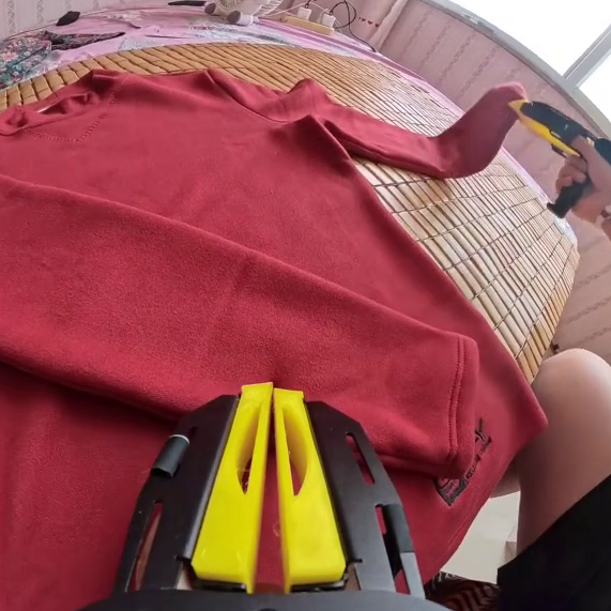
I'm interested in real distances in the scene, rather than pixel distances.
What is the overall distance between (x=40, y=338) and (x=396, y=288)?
0.255m

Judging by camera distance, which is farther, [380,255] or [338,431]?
[380,255]

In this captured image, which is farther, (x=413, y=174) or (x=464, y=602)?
(x=413, y=174)

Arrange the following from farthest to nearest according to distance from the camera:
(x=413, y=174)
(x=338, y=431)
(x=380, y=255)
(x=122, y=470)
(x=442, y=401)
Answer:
(x=413, y=174) → (x=380, y=255) → (x=442, y=401) → (x=122, y=470) → (x=338, y=431)

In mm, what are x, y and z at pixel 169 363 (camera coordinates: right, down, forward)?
(-75, 29, 152)

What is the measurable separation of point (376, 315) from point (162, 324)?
5.54 inches

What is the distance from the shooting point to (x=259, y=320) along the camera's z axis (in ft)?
0.595

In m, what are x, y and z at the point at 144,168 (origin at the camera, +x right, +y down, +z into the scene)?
(-0.138, -0.132, 0.241)

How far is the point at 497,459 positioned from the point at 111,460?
28.3cm

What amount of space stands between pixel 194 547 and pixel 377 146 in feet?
1.415

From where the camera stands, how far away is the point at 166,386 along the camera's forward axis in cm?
14.0

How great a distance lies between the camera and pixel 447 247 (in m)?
0.331

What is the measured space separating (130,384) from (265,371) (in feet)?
0.250

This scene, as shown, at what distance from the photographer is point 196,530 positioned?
54 mm

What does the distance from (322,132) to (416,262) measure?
0.576ft

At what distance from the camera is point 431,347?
210mm

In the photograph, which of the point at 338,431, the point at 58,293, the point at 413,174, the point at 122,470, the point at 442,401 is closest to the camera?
the point at 338,431

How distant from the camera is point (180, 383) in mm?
146

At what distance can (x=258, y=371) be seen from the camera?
0.554 ft

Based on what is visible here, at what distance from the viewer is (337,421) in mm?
99

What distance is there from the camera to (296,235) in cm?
24.2

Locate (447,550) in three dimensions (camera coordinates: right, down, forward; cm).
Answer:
(10.9, 16.5, 15.3)
